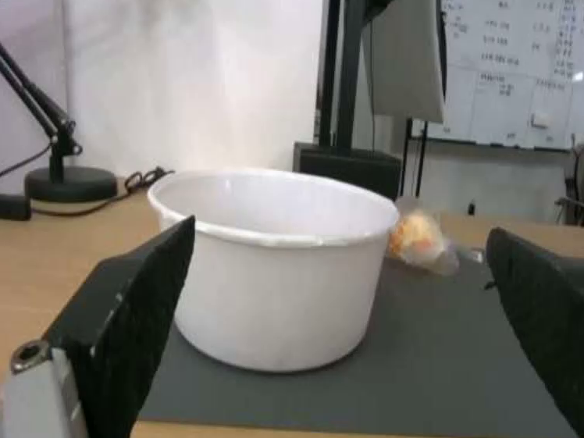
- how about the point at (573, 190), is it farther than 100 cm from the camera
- yes
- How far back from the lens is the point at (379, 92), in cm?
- 204.3 cm
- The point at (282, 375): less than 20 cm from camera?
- no
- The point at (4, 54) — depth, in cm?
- 63.8 cm
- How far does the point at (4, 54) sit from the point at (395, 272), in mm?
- 669 mm
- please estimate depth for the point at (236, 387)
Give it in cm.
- 28.0 cm
